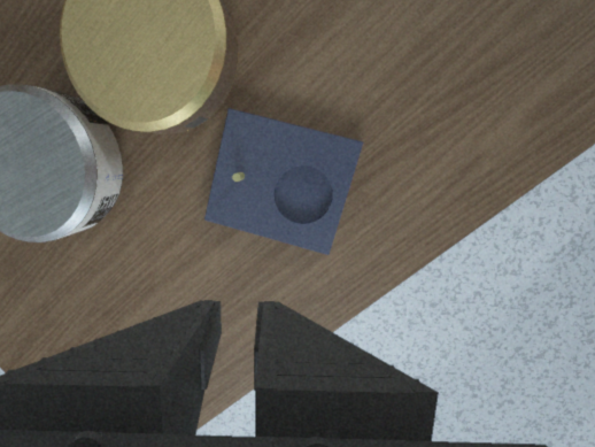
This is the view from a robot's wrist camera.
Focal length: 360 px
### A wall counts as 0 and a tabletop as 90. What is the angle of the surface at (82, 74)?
90 degrees

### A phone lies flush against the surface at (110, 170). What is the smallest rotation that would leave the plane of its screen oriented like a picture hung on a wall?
0 degrees

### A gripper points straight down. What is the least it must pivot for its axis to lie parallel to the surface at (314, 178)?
90 degrees

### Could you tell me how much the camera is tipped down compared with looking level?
78 degrees

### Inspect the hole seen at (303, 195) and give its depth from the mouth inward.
0.2 in

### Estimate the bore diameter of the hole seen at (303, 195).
1.3 in

